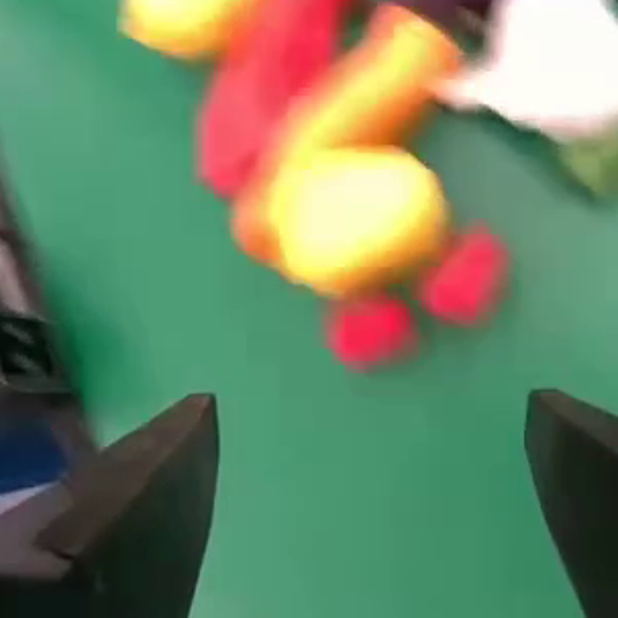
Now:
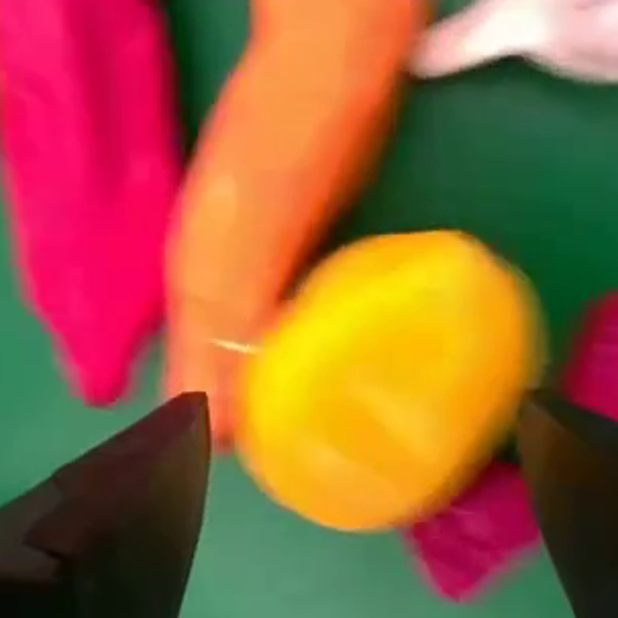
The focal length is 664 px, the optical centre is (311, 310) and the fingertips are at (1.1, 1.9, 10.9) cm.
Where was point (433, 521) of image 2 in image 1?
[344, 303]
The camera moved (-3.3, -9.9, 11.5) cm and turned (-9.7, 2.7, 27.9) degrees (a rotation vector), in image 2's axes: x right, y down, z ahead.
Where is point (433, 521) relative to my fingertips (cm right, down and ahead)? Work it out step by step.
In image 1: (344, 303)
Lens distortion: small
Corrected for the turn = (344, 303) rotated by (9.7, -2.7, -27.9) degrees = (280, 186)
Parallax in y = 186 - 521 = -335 px
Pixels from centre = 186 - 310 = -124 px
Depth = (focal length × move down - pixels from centre × move ahead) / parallax = (664 × (-9.9) - (-124) × 11.5) / (-335) = (-6573.6 - (-1426)) / (-335) = -5147.6 / (-335) = 15.4 cm
Right of the camera = (x - centre x) × depth / focal length = (433 - 311) × 15.4 / 664 = 2.8 cm
Down from the camera = (y - centre y) × depth / focal length = (521 - 310) × 15.4 / 664 = 4.9 cm
From the fingertips = (right, down, depth) - fingertips = (2.8, 4.9, 15.4) - (1.1, 1.9, 10.9) = (1.7, 3.0, 4.5) cm
Would the fingertips close on that exact spot? no
